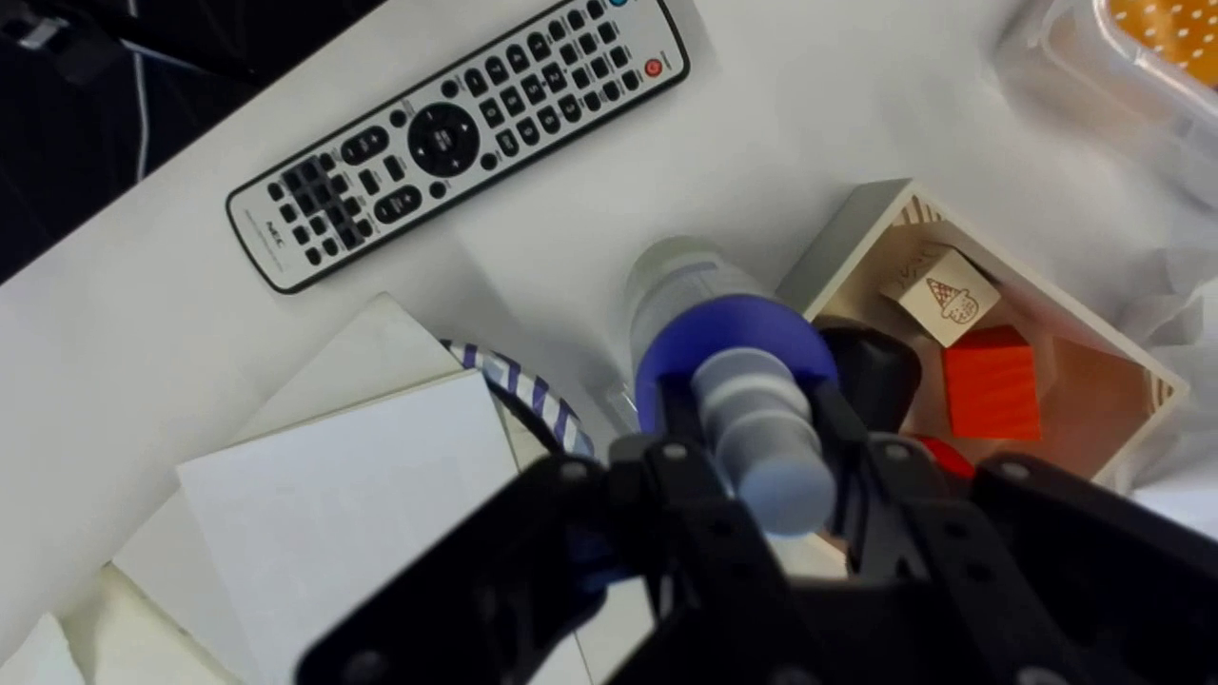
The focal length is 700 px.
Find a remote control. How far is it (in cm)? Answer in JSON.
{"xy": [461, 144], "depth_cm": 29.3}
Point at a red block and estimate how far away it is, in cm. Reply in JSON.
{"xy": [992, 384], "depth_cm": 29.3}
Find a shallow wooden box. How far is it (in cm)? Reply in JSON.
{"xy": [846, 244], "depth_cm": 27.9}
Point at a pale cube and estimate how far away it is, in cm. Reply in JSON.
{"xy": [945, 294], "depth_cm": 29.5}
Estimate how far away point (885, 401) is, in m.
0.283
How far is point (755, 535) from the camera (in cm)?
9.6
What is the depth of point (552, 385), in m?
0.326
